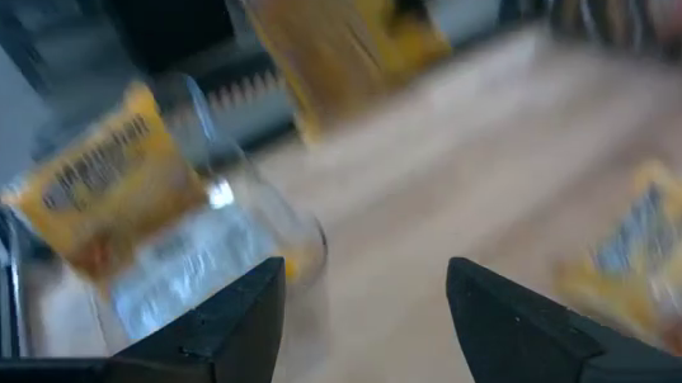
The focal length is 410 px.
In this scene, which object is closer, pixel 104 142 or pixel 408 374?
pixel 408 374

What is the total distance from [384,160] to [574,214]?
169 mm

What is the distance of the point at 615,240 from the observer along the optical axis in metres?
0.316

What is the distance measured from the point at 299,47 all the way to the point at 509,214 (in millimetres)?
219

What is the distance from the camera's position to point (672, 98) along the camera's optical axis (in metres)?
0.422

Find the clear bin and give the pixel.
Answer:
[219,256]

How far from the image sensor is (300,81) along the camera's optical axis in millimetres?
247

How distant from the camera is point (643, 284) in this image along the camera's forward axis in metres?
0.289

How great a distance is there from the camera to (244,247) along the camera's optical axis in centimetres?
30.2

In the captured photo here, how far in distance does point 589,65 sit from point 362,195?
320 millimetres

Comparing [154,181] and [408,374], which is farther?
[154,181]

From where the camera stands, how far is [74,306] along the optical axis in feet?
1.054

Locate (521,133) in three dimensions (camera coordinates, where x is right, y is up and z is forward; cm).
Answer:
(17.7, 5.6, 40.9)

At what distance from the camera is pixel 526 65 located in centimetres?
48.7

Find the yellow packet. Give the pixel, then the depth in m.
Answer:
[98, 193], 0.307 m

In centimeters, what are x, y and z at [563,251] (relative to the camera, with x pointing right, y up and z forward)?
(16.8, -4.6, 31.3)

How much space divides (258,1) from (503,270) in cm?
24.6

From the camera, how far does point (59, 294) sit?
0.331 m

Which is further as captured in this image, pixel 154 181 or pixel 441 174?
pixel 441 174
